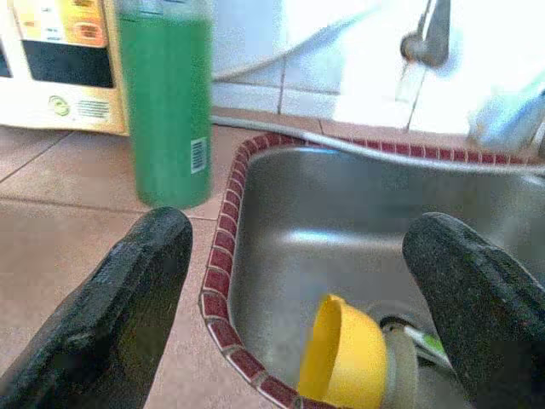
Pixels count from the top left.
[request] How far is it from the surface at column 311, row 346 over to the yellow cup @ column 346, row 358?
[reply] 9.9 cm
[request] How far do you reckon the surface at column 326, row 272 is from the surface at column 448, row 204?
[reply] 18.7 cm
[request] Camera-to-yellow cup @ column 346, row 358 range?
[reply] 23.9 cm
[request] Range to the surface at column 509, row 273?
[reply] 6.9 cm
